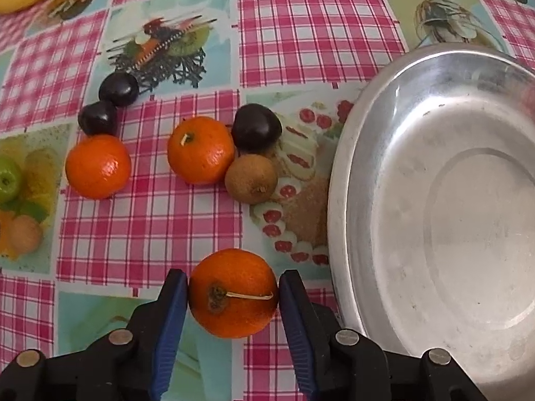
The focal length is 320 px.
width check, the kiwi located at (250, 179) vs 60 mm: is it wider
Write 1 for yes and 0 for no.
0
Which is closer to where the photo was taken from, the orange located at (233, 288) or the steel bowl located at (473, 228)? Reply in plain English.
The orange is closer.
distance from camera to the kiwi located at (250, 179)? Reply in plain English.
That's 155 mm.
